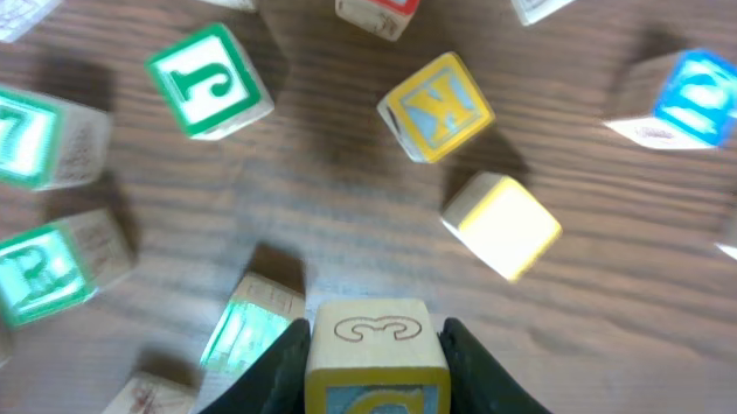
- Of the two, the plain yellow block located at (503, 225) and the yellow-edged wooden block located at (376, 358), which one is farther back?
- It's the plain yellow block.
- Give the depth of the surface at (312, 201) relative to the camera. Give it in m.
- About 0.170 m.
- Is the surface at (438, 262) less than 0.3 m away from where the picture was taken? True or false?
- true
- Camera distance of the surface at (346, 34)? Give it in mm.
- It's 161 mm away.
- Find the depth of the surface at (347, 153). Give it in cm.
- 16.8 cm, roughly.
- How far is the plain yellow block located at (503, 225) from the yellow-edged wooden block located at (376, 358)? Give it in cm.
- My estimate is 9.3 cm.
